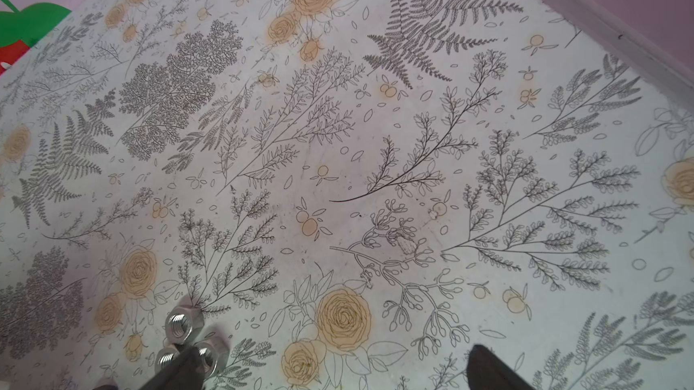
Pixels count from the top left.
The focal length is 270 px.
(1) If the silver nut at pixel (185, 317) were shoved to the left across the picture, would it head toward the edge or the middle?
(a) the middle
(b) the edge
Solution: (b)
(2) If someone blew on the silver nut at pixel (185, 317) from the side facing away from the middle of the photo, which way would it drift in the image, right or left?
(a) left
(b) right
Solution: (b)
